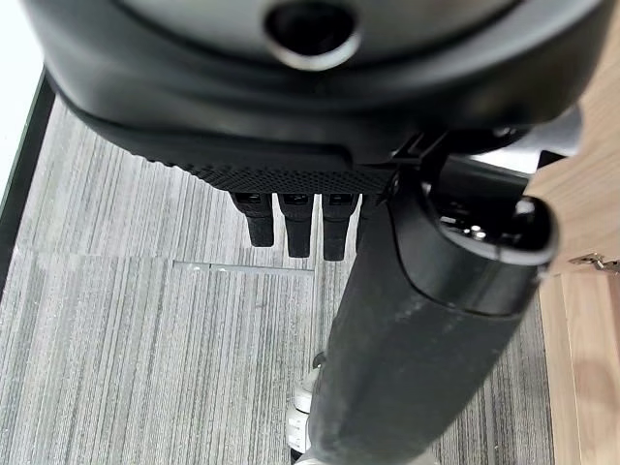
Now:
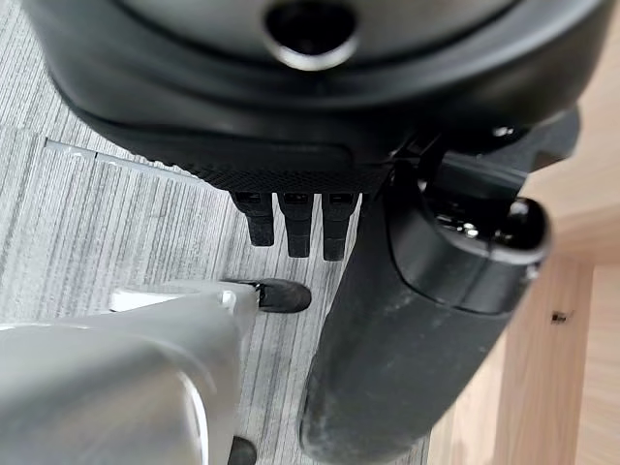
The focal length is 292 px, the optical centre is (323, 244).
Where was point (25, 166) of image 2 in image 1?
[161, 285]
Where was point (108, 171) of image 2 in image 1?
[220, 277]
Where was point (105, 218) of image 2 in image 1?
[222, 315]
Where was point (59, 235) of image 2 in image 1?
[190, 335]
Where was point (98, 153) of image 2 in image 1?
[211, 264]
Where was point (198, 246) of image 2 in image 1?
[295, 326]
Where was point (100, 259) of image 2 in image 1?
[222, 350]
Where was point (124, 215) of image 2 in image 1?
[236, 310]
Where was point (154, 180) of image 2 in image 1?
[255, 277]
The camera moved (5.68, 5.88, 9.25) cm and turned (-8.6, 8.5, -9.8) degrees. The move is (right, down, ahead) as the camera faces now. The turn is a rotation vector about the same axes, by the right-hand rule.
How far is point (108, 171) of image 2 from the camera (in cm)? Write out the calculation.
In image 1: (220, 277)
Lens distortion: small
Without the rotation = (220, 277) rotated by (8.6, -8.5, 9.8) degrees = (168, 211)
Disparity in x = 168 - 108 = 60 px
Pixels from centre = 168 - 323 = -155 px
Depth = (focal length * move right - pixels from centre * move ahead) / disparity = (292 * 5.68 - (-155) * 9.25) / 60 = (1658.56 - (-1433.75)) / 60 = 3092.31 / 60 = 51.5 cm
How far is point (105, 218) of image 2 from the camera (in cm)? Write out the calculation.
In image 1: (222, 315)
Lens distortion: small
Without the rotation = (222, 315) rotated by (8.6, -8.5, 9.8) degrees = (166, 251)
Disparity in x = 166 - 105 = 61 px
Pixels from centre = 166 - 323 = -157 px
Depth = (focal length * move right - pixels from centre * move ahead) / disparity = (292 * 5.68 - (-157) * 9.25) / 61 = (1658.56 - (-1452.25)) / 61 = 3110.81 / 61 = 51.0 cm
